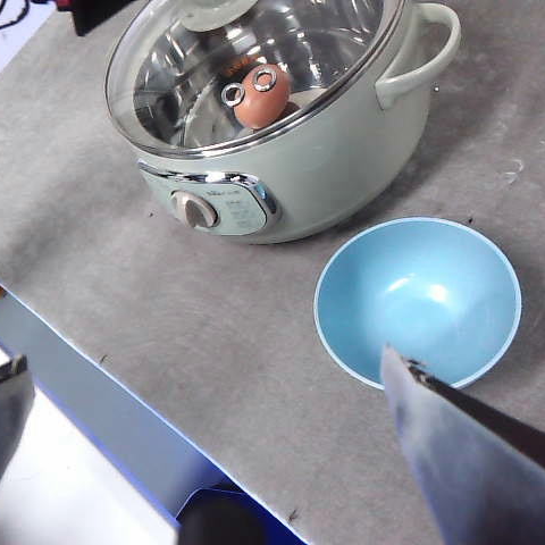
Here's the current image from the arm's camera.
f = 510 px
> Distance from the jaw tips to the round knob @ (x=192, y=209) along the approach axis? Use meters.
About 0.262m
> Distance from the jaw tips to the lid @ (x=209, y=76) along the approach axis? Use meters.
About 0.408m
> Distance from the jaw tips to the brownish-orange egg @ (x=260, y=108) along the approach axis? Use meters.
About 0.329m
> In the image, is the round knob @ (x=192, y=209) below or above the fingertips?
Above
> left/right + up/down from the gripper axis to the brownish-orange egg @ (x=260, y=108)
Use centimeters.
Right 4.1cm, up 4.5cm
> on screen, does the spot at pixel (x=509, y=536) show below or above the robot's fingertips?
Below
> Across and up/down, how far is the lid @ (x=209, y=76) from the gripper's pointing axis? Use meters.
Left 0.002m, up 0.068m
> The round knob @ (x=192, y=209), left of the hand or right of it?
Left
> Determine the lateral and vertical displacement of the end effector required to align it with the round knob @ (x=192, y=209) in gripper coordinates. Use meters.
Left 0.014m, down 0.024m
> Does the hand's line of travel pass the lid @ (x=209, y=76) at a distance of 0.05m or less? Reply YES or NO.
NO
